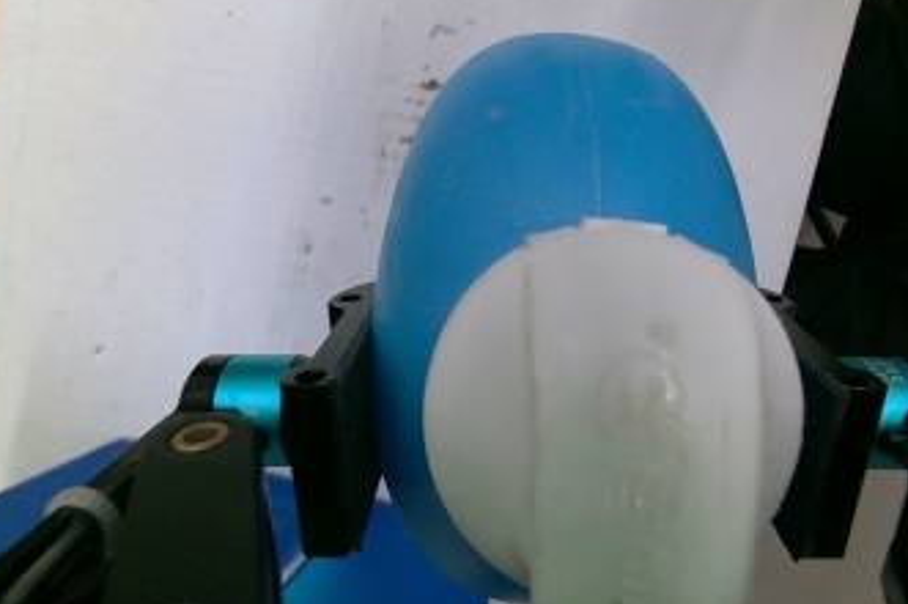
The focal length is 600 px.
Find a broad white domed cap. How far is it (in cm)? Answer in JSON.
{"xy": [613, 385], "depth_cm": 5.4}
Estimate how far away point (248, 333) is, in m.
0.370
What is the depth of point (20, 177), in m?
0.361
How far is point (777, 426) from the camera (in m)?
0.062
